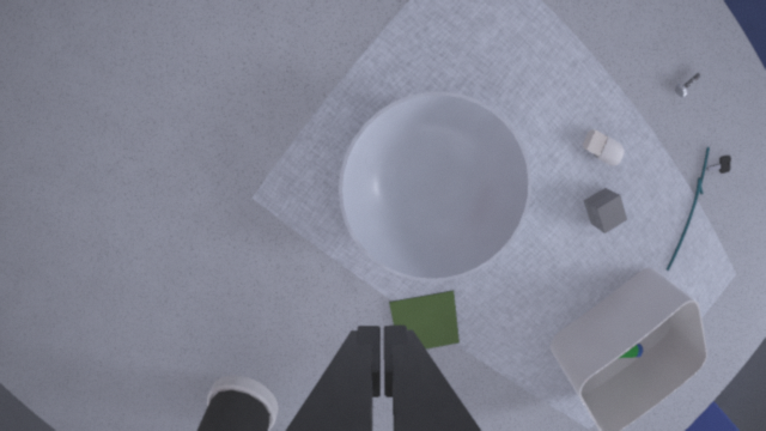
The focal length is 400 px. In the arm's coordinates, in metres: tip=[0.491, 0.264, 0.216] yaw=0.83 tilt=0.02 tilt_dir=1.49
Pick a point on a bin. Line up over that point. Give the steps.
Bin: pixel (619, 333)
Spot straight below the gripper: (376, 179)
Gap right in the picture ≈ 0.256 m
Gap up in the picture ≈ -0.151 m
Picture right, in the arm's axes = (cos(yaw), sin(yaw)) = (cos(0.83), sin(0.83)) = (0.675, 0.738)
Picture up, in the arm's axes = (-sin(yaw), cos(yaw)) = (-0.738, 0.675)
Move = gap right × picture right + gap up × picture up = 0.256 × (0.675, 0.738) + (-0.151) × (-0.738, 0.675) = (0.284, 0.087) m
Target = tip + move = (0.491, 0.264) + (0.284, 0.087) = (0.775, 0.351) m
Length of the move = √(0.284² + 0.087²) = 0.297 m
Lined up before moving (within 0.02 m)? 0.297 ≥ 0.02, so no
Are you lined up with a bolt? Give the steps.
Bolt: pixel (684, 87)
Spot straight below the gripper: (376, 179)
Gap right in the picture ≈ 0.329 m
Gap up in the picture ≈ 0.108 m
Picture right, in the arm's axes = (cos(yaw), sin(yaw)) = (cos(0.83), sin(0.83)) = (0.675, 0.738)
Picture up, in the arm's axes = (-sin(yaw), cos(yaw)) = (-0.738, 0.675)
Move = gap right × picture right + gap up × picture up = 0.329 × (0.675, 0.738) + 0.108 × (-0.738, 0.675) = (0.142, 0.316) m
Target = tip + move = (0.491, 0.264) + (0.142, 0.316) = (0.633, 0.580) m
Length of the move = √(0.142² + 0.316²) = 0.346 m
Lined up (within 0.02 m)? 0.346 ≥ 0.02, so no
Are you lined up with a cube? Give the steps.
Cube: pixel (606, 210)
Spot straight below the gripper: (376, 179)
Gap right in the picture ≈ 0.223 m
Gap up in the picture ≈ -0.023 m
Picture right, in the arm's axes = (cos(yaw), sin(yaw)) = (cos(0.83), sin(0.83)) = (0.675, 0.738)
Picture up, in the arm's axes = (-sin(yaw), cos(yaw)) = (-0.738, 0.675)
Move = gap right × picture right + gap up × picture up = 0.223 × (0.675, 0.738) + (-0.023) × (-0.738, 0.675) = (0.167, 0.149) m
Target = tip + move = (0.491, 0.264) + (0.167, 0.149) = (0.658, 0.413) m
Length of the move = √(0.167² + 0.149²) = 0.224 m
Lined up (within 0.02 m)? 0.224 ≥ 0.02, so no
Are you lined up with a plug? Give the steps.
Plug: pixel (603, 147)
Spot straight below the gripper: (376, 179)
Gap right in the picture ≈ 0.221 m
Gap up in the picture ≈ 0.035 m
Picture right, in the arm's axes = (cos(yaw), sin(yaw)) = (cos(0.83), sin(0.83)) = (0.675, 0.738)
Picture up, in the arm's axes = (-sin(yaw), cos(yaw)) = (-0.738, 0.675)
Move = gap right × picture right + gap up × picture up = 0.221 × (0.675, 0.738) + 0.035 × (-0.738, 0.675) = (0.123, 0.187) m
Target = tip + move = (0.491, 0.264) + (0.123, 0.187) = (0.614, 0.451) m
Length of the move = √(0.123² + 0.187²) = 0.224 m
Lined up (within 0.02 m)? 0.224 ≥ 0.02, so no
